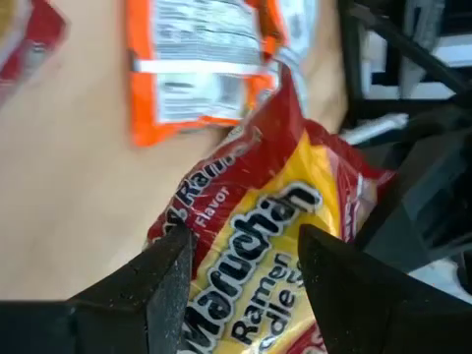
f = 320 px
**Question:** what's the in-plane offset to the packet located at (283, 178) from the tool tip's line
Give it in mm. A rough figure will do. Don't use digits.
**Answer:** right: thirteen millimetres, then up: nineteen millimetres

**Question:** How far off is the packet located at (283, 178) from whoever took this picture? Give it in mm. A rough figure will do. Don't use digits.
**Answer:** one hundred eight millimetres

